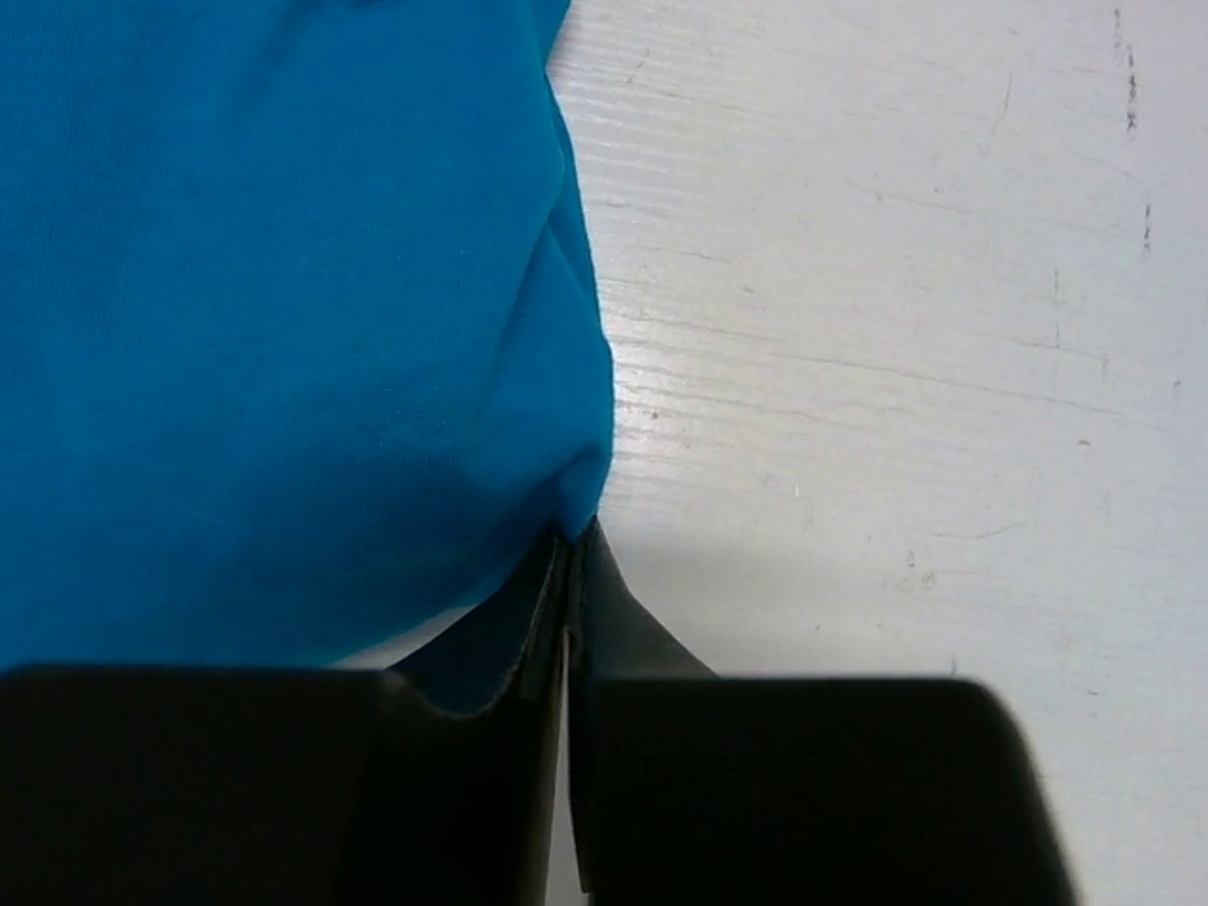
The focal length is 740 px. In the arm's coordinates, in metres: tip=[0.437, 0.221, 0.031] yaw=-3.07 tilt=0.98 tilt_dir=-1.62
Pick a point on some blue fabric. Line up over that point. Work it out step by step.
Blue fabric: at (308, 367)
Where the gripper would land: (564, 544)
Gap right in the picture ≈ -0.054 m
Gap up in the picture ≈ 0.035 m
Picture right, in the arm's axes = (cos(yaw), sin(yaw)) = (cos(-3.07), sin(-3.07)) = (-0.997, -0.072)
Picture up, in the arm's axes = (-sin(yaw), cos(yaw)) = (0.072, -0.997)
Move = gap right × picture right + gap up × picture up = -0.054 × (-0.997, -0.072) + 0.035 × (0.072, -0.997) = (0.056, -0.031) m
Target = tip + move = (0.437, 0.221) + (0.056, -0.031) = (0.493, 0.190) m
Distance to move = √(0.056² + (-0.031)²) = 0.064 m
Lined up before moving (within 0.02 m)? 0.064 ≥ 0.02, so no
